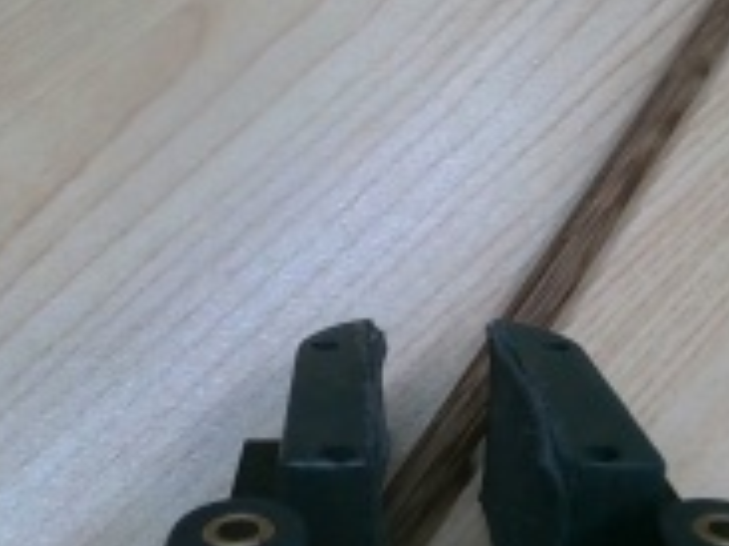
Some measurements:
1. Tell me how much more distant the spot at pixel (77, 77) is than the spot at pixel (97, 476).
1.1 in.
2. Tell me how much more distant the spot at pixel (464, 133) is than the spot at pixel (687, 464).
0.8 in.
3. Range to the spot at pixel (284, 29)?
5.5 in.
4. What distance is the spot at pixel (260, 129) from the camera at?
5.2 in.
